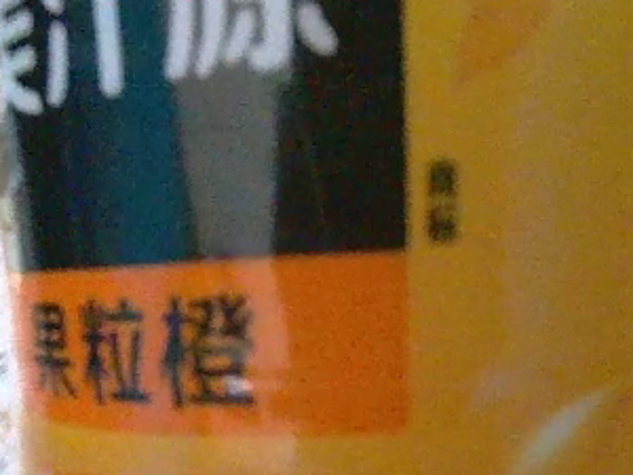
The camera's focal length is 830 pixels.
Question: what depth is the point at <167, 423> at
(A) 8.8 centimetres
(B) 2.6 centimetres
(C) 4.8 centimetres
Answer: C

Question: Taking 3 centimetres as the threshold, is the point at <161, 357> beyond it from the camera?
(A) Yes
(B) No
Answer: A

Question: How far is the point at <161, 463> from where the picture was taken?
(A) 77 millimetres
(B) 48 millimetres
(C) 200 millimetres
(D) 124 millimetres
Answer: B

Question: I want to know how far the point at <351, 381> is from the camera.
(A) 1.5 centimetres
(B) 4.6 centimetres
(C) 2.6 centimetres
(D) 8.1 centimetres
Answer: B

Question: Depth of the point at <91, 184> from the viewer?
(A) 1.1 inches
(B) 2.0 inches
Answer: B

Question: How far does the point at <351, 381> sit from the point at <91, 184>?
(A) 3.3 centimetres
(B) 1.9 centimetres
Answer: B

